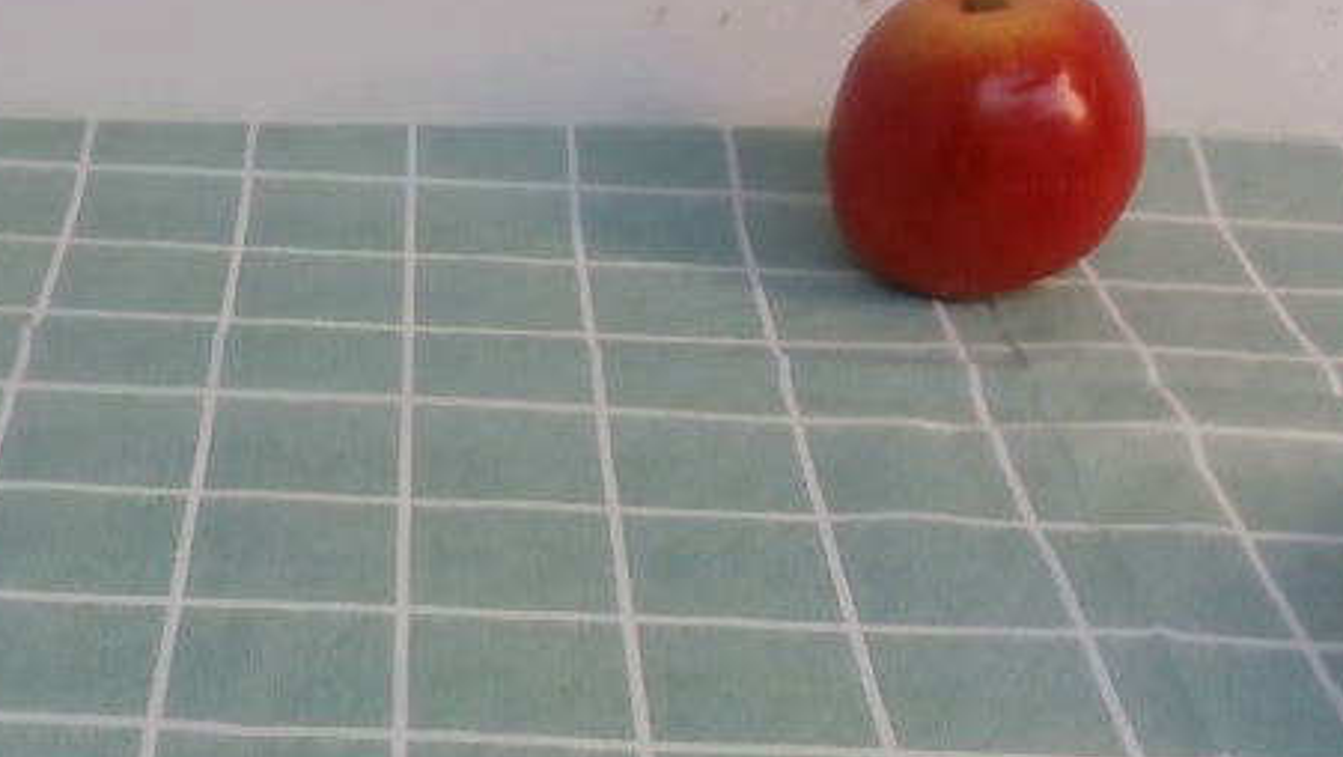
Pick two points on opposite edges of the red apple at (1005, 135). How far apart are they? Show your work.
True span: about 8.3 cm
Endpoints: (829, 135), (1144, 135)
Apparent span = 1144 - 829 = 315 px
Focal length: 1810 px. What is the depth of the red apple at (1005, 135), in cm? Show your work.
Depth = focal length * true span / apparent span = 1810 * 8.3 / 315 = 47.7 cm
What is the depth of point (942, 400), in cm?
47.6
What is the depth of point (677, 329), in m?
0.502
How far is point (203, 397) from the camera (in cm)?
46.5
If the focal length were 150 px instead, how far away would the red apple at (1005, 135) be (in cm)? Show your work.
Depth = focal length * true span / apparent span = 150 * 8.3 / 315 = 4.0 cm
